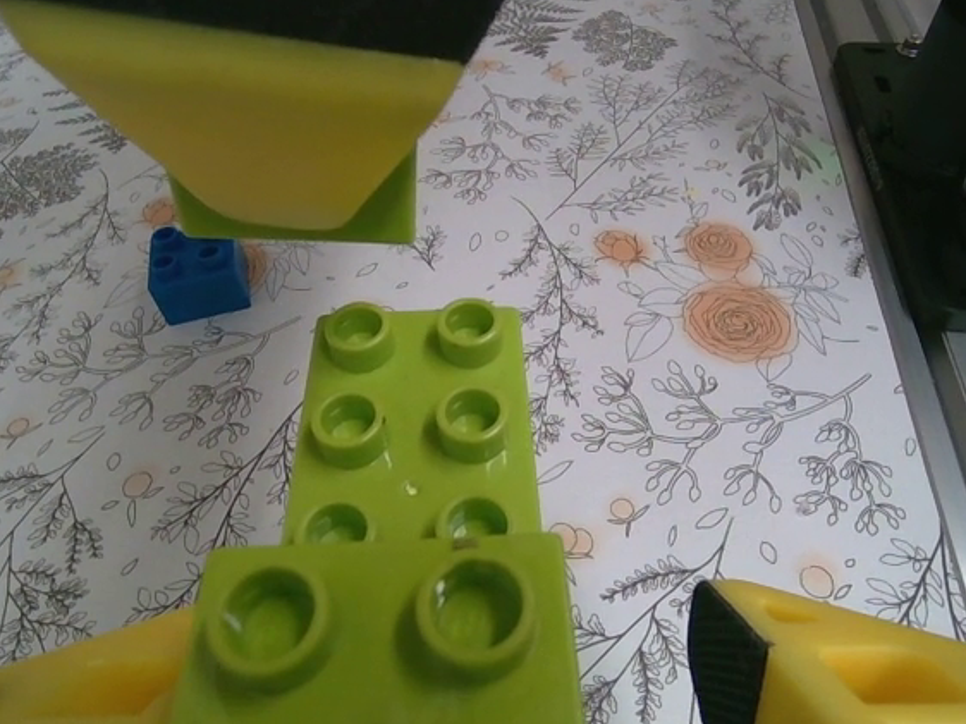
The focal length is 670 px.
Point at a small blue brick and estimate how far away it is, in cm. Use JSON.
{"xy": [196, 276], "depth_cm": 24.2}
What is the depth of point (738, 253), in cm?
26.4
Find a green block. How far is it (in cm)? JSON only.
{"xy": [418, 659], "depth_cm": 5.6}
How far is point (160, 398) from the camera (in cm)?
23.1
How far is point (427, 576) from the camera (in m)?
0.060
